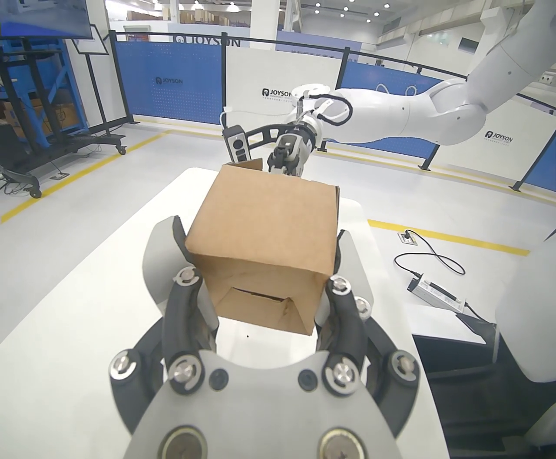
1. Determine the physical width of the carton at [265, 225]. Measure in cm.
7.5 cm.
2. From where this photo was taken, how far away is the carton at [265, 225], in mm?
113 mm.
